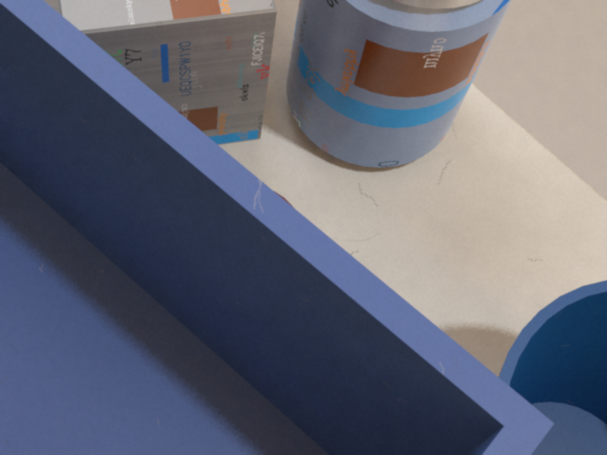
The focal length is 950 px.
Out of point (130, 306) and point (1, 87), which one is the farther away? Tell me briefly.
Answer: Point (130, 306) is more distant.
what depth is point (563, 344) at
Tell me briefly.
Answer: It's about 27.5 cm away.
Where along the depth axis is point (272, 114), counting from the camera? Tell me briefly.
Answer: I'd say 35.1 cm.
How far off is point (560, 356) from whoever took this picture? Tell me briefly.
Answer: It's about 28.2 cm away.
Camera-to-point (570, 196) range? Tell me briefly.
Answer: It's roughly 35.0 cm from the lens.
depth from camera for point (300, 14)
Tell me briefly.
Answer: About 30.4 cm from the camera.
